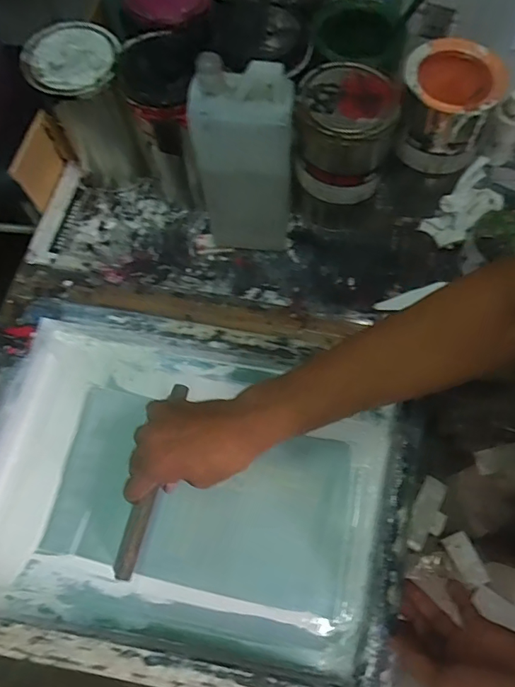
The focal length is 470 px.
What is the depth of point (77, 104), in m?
0.525
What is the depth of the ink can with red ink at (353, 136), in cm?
55.6
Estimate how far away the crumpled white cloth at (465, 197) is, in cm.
58.5
